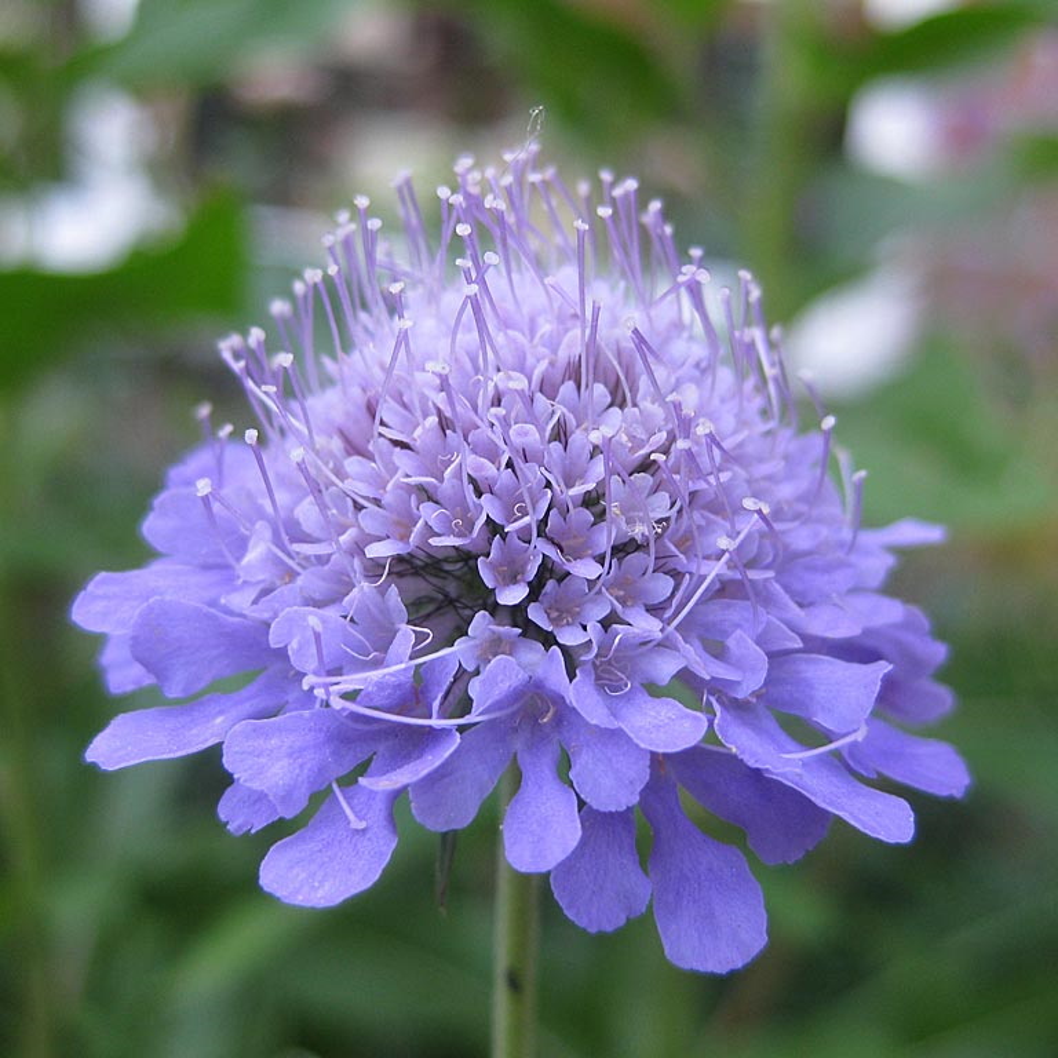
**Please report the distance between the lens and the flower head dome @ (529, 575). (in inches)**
I'd estimate 4.7 inches.

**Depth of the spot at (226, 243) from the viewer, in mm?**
About 175 millimetres.

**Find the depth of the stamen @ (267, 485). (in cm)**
12.0 centimetres or so.

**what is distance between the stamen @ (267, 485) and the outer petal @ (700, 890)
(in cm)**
approx 3.5 centimetres

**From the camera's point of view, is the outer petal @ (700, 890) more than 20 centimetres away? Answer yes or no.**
No.

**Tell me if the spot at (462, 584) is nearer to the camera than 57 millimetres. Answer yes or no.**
No.

